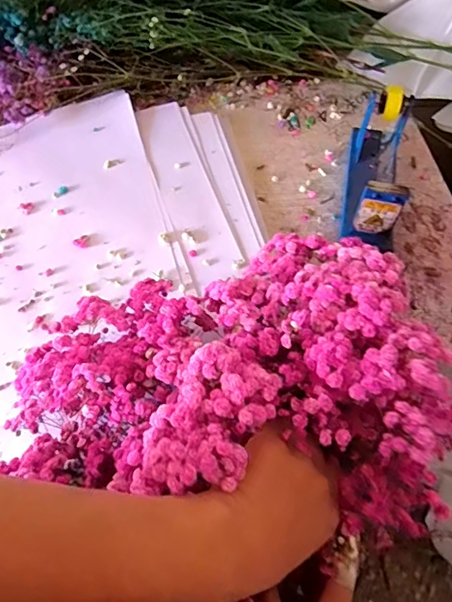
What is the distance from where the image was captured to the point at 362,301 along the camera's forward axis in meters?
0.35

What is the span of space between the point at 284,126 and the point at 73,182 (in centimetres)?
32.9

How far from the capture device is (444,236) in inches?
23.45

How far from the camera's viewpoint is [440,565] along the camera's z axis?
0.99 m

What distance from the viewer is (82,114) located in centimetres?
67.0

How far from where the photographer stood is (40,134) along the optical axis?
64.9cm

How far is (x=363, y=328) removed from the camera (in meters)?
0.35

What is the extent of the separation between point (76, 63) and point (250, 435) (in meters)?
0.57

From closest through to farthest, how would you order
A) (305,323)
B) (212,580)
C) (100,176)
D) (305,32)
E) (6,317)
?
(212,580), (305,323), (6,317), (100,176), (305,32)

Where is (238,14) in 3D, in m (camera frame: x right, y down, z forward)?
(0.020, -0.451, 0.678)

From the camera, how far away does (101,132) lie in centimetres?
65.3

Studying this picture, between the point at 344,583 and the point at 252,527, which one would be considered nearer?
the point at 252,527

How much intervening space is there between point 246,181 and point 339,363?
1.189 ft

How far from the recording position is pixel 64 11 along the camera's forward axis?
0.62 metres

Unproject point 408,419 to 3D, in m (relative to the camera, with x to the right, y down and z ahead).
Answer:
(0.107, 0.068, 0.296)

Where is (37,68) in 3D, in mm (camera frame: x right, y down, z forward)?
(-282, -347, 633)

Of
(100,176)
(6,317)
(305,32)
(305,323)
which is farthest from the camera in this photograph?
(305,32)

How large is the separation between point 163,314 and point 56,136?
39.7 cm

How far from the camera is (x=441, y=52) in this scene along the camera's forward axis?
72.6 centimetres

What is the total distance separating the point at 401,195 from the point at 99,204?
1.205ft

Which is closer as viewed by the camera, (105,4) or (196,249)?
(196,249)

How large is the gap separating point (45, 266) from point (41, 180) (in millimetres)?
147

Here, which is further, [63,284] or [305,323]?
[63,284]
